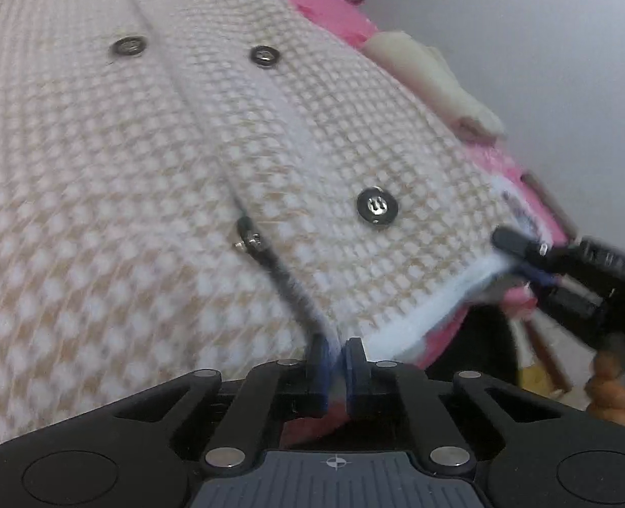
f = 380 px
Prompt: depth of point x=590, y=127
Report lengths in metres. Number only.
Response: 1.042

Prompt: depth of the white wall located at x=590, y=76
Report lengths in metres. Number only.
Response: 0.997

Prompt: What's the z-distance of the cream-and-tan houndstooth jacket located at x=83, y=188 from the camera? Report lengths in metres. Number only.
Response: 0.135

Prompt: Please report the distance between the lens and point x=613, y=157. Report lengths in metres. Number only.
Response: 0.999

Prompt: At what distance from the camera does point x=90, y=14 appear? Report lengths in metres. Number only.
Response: 0.212

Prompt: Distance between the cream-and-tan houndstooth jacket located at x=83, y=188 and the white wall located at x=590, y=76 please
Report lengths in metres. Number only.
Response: 1.524

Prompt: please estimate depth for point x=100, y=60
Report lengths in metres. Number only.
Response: 0.188

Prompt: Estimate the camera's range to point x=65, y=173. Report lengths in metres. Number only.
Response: 0.134

